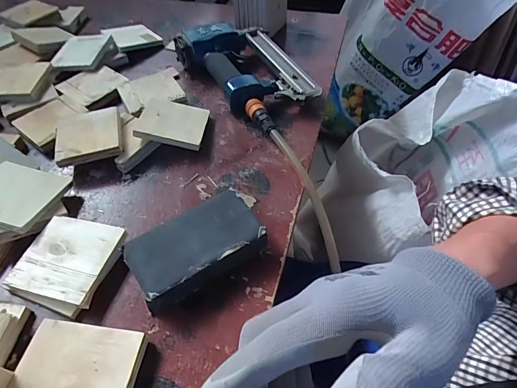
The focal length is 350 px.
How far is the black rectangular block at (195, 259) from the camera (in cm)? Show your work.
Endpoints: (136, 280), (256, 216)
Physical size ≈ 14.4 cm
Size in pixels = √((256 - 136)² + (280 - 216)²) = 136 px
Distance = focal length · physical size / size in pixels = 350 · 14.4 / 136 = 37.1 cm
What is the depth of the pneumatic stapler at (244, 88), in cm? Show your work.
Endpoints: (174, 37), (322, 91)
Physical size ≈ 26.2 cm
Size in pixels = √((322 - 174)² + (91 - 37)²) = 158 px
Distance = focal length · physical size / size in pixels = 350 · 26.2 / 158 = 58.0 cm
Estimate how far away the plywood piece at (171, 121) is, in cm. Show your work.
Endpoints: (139, 116), (204, 131)
Physical size ≈ 9.6 cm
Size in pixels = √((204 - 139)² + (131 - 116)²) = 67 px
Distance = focal length · physical size / size in pixels = 350 · 9.6 / 67 = 50.1 cm
